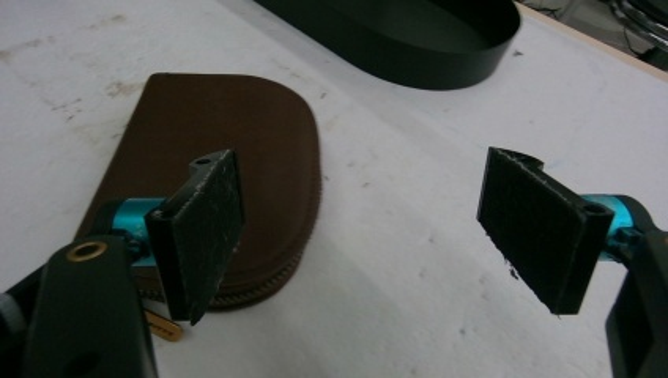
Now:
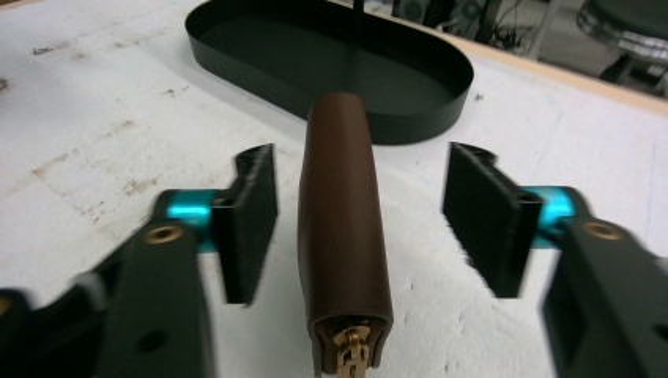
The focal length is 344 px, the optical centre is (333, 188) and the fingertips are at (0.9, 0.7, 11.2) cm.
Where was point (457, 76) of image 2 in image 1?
[497, 25]
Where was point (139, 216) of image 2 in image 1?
[122, 121]
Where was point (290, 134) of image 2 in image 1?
[306, 59]
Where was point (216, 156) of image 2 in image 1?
[220, 69]
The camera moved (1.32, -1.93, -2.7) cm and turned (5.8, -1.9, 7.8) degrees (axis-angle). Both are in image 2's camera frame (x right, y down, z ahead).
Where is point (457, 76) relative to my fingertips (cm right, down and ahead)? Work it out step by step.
In image 1: (497, 25)
Lens distortion: small
Corrected for the turn = (497, 25) rotated by (-5.8, 1.9, -7.8) degrees = (483, 43)
Parallax in y = 43 - 76 = -33 px
Pixels from centre = 43 - 188 = -145 px
Depth = (focal length × move down - pixels from centre × move ahead) / parallax = (344 × (-1.93) - (-145) × (-2.7)) / (-33) = (-663.92 - 391.5) / (-33) = -1055.42 / (-33) = 32.0 cm
Right of the camera ≈ 11.7 cm
Down from the camera ≈ -10.6 cm
From the fingertips = (right, down, depth) - fingertips = (11.7, -10.6, 32.0) - (0.9, 0.7, 11.2) = (10.8, -11.3, 20.8) cm
Between the fingers? no
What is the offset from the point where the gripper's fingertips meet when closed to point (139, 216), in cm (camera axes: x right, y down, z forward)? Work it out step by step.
In image 1: (122, 121)
Lens distortion: small
Corrected for the turn = (122, 121) rotated by (-5.8, 1.9, -7.8) degrees = (135, 185)
Parallax in y = 185 - 216 = -31 px
Pixels from centre = 185 - 188 = -3 px
Depth = (focal length × move down - pixels from centre × move ahead) / parallax = (344 × (-1.93) - (-3) × (-2.7)) / (-31) = (-663.92 - 8.1) / (-31) = -672.02 / (-31) = 21.7 cm
Right of the camera ≈ -12.4 cm
Down from the camera ≈ 1.8 cm
From the fingertips = (right, down, depth) - fingertips = (-12.4, 1.8, 21.7) - (0.9, 0.7, 11.2) = (-13.3, 1.1, 10.5) cm
Between the fingers? no
